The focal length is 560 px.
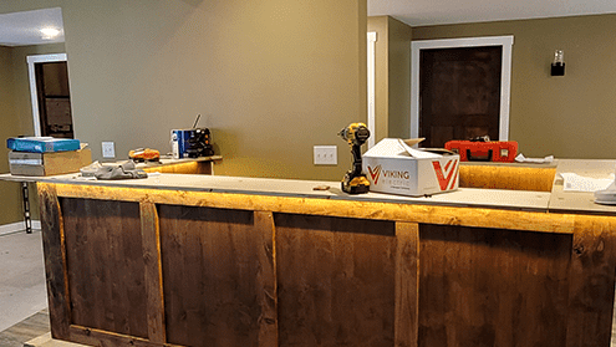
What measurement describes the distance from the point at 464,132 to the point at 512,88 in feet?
1.94

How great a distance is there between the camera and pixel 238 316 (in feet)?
7.95

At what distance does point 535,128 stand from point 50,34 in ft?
16.5

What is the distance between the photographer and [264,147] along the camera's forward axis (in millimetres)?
3738

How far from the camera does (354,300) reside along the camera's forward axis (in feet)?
7.31

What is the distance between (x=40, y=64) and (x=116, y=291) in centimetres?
514

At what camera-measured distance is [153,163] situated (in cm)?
318

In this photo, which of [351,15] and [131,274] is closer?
[131,274]

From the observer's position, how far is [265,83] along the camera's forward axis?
3667mm

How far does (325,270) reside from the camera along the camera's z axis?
226 centimetres

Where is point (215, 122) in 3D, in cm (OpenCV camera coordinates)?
(-65, -35, 384)

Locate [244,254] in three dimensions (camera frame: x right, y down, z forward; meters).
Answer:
(-0.28, 0.35, 2.39)

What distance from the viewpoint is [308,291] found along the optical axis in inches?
90.4

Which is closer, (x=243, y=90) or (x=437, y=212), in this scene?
(x=437, y=212)

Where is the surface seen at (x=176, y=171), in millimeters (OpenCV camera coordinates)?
(-839, -16, 3463)

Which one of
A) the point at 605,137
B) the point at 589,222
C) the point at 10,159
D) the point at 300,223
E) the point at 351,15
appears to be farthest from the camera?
the point at 605,137

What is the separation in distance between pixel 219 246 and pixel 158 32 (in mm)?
2088

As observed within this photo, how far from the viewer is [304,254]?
7.48 ft

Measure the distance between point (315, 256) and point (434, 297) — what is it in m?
0.47

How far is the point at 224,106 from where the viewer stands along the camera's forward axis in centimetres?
381

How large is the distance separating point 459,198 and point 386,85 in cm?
326

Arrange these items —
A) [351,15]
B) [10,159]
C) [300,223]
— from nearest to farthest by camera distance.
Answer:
[300,223] → [10,159] → [351,15]

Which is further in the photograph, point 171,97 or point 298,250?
point 171,97
